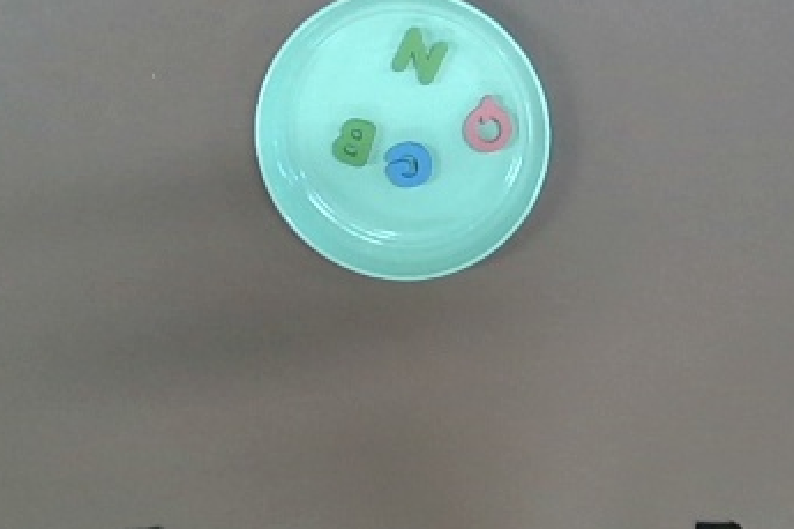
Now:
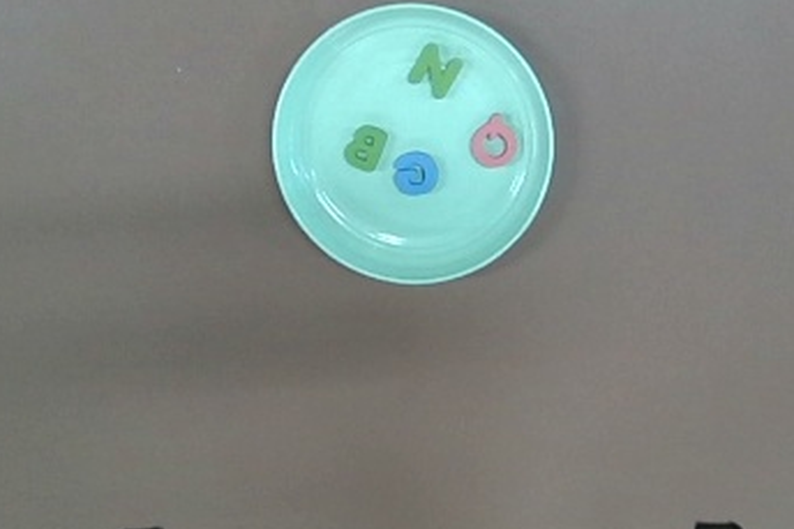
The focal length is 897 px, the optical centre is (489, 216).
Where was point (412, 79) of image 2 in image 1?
[396, 67]
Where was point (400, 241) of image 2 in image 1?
[397, 236]
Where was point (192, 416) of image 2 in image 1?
[201, 429]
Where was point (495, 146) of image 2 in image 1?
[488, 130]
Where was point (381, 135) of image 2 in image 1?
[369, 127]
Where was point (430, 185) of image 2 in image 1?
[424, 176]
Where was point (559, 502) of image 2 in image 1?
[584, 490]
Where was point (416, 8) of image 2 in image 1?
out of view
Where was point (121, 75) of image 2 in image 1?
[94, 85]
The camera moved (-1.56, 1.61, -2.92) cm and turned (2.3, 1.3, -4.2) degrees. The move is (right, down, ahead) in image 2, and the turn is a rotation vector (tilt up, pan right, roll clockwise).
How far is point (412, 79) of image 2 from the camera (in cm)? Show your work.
In image 1: (396, 67)
Lens distortion: small
Corrected for the turn = (396, 67) rotated by (-2.3, -1.3, 4.2) degrees = (386, 96)
Shift in x = 386 - 412 = -26 px
Pixels from centre = 386 - 489 = -103 px
Depth = (focal length * move right - pixels from centre * move ahead) / shift = (897 * (-1.56) - (-103) * (-2.92)) / (-26) = (-1399.32 - 300.76) / (-26) = -1700.08 / (-26) = 65.4 cm
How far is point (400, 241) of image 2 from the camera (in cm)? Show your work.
In image 1: (397, 236)
Lens distortion: small
Corrected for the turn = (397, 236) rotated by (-2.3, -1.3, 4.2) degrees = (374, 265)
Shift in x = 374 - 400 = -26 px
Pixels from centre = 374 - 489 = -115 px
Depth = (focal length * move right - pixels from centre * move ahead) / shift = (897 * (-1.56) - (-115) * (-2.92)) / (-26) = (-1399.32 - 335.8) / (-26) = -1735.12 / (-26) = 66.7 cm
